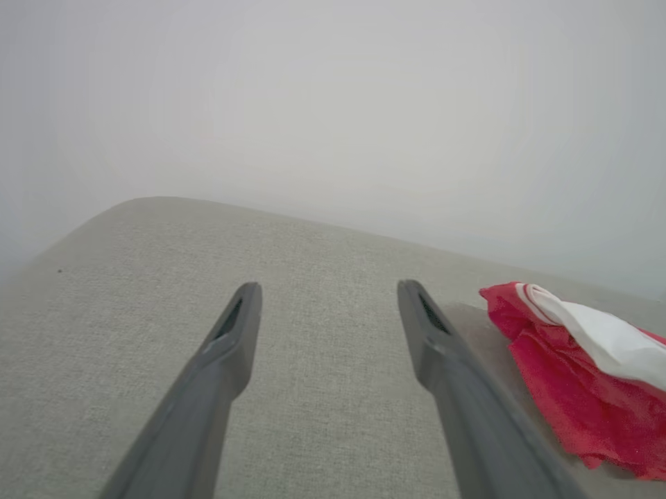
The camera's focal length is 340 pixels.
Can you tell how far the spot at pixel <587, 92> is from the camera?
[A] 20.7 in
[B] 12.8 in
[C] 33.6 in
A
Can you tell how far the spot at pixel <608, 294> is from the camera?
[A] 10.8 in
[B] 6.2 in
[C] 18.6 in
C
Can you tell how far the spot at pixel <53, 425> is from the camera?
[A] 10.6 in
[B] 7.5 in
B
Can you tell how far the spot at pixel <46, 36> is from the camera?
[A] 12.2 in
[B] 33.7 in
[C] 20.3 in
C
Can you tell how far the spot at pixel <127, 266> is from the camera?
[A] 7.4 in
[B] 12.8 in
B
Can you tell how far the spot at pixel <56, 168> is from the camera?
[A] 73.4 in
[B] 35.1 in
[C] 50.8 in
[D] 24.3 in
D
